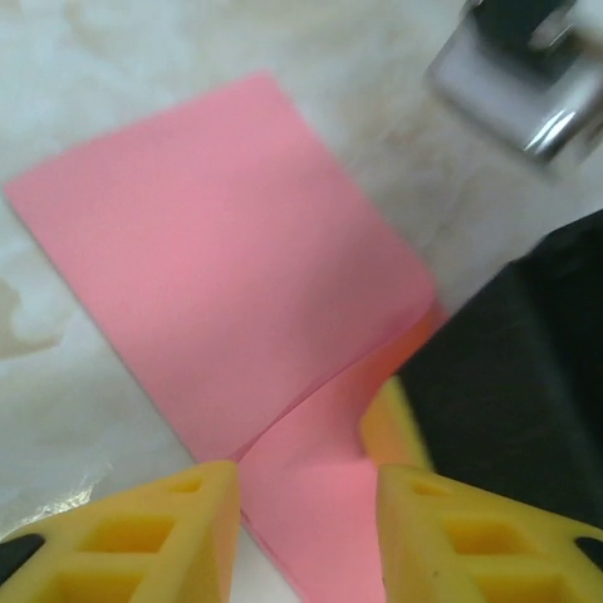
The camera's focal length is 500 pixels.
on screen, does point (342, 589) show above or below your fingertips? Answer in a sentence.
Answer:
Point (342, 589) appears below the fingertips in the 2D image.
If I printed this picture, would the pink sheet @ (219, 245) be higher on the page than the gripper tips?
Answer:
Yes.
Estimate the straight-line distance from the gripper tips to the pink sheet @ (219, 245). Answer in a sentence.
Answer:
Measured from the fingertips, the pink sheet @ (219, 245) is 3.3 inches away.
